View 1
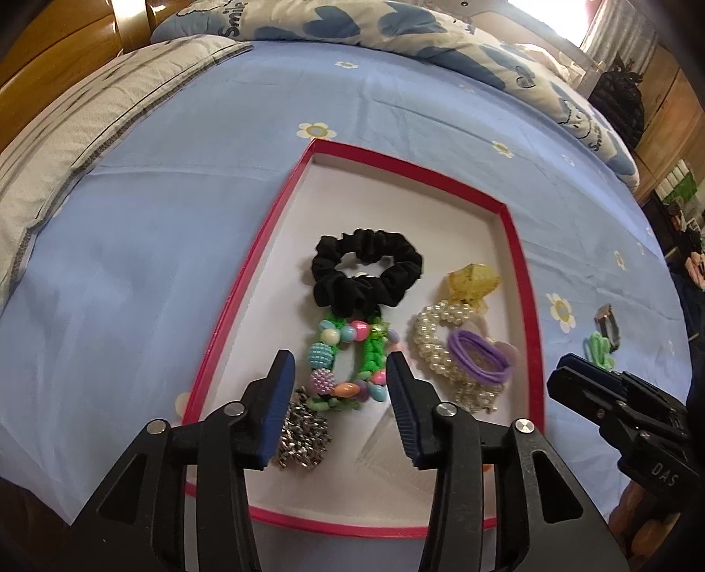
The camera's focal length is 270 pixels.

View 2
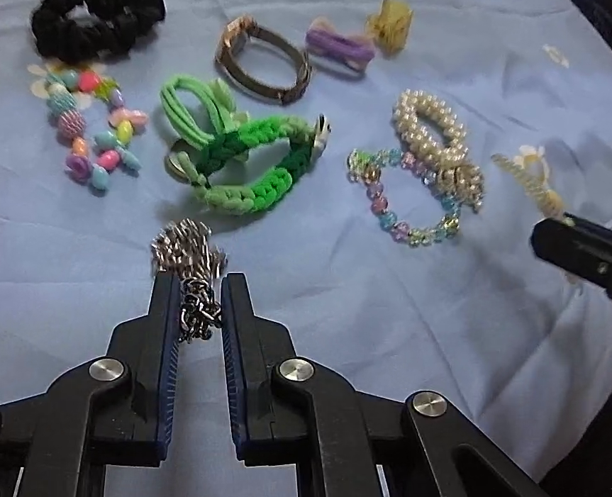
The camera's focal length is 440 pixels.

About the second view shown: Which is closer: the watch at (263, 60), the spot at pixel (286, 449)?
spot at pixel (286, 449)

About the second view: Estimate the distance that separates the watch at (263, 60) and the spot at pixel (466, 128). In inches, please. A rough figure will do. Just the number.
6

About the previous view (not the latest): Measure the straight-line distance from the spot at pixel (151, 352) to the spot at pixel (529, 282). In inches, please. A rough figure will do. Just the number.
11

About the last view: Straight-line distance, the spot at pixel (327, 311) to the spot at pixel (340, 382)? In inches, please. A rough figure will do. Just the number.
4

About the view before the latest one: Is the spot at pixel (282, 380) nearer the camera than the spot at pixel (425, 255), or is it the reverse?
spot at pixel (282, 380)

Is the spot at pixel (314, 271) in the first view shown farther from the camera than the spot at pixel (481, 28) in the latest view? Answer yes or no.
no

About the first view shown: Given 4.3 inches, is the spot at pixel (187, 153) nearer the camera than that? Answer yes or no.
no

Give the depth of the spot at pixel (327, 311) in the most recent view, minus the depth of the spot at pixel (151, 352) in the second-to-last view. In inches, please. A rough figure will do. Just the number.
2

